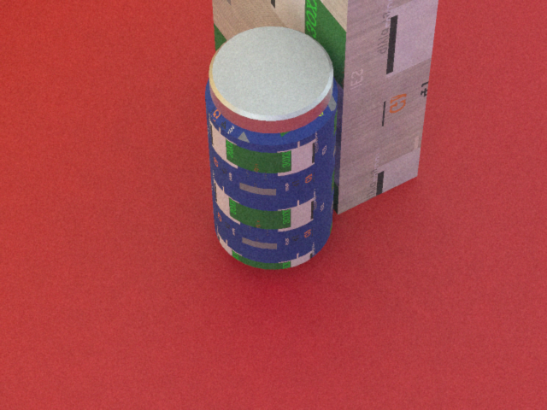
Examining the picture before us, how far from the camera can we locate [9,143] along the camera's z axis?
97.8cm

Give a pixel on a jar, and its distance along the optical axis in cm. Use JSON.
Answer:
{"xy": [272, 146], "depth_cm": 80.9}

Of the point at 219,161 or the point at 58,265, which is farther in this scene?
the point at 58,265

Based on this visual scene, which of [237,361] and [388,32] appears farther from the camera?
[237,361]

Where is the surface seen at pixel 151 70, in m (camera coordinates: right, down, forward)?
(-0.085, -0.094, 1.015)

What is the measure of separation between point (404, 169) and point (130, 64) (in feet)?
0.699

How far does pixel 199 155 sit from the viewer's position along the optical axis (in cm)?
97.1

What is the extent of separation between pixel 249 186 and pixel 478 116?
0.216 meters

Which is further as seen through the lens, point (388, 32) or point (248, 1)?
point (248, 1)

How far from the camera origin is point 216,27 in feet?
3.277

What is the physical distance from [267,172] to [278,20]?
0.110m

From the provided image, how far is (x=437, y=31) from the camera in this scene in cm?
103.4

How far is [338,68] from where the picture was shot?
83.2 centimetres

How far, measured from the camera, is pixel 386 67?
2.774ft

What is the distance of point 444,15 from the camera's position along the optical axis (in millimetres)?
1043

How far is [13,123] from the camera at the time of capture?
0.988 meters

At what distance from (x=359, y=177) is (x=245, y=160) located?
12.0 centimetres

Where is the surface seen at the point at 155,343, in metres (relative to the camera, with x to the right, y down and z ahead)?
(-0.072, 0.085, 0.887)
